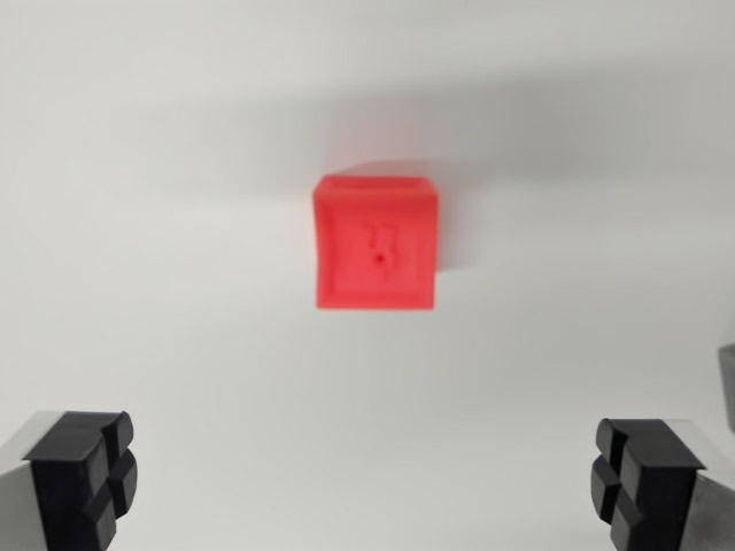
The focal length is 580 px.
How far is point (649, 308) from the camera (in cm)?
31.6
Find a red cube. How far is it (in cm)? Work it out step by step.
Location: (376, 223)
Edge pixels: (317, 242), (436, 242)
Span in pixels = 436 - 317 = 119 px
Real span: about 5.2 cm
Depth = focal length * real span / span in pixels = 580 * 5.2 / 119 = 25.3 cm
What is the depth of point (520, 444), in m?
0.34
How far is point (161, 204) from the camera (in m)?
0.30
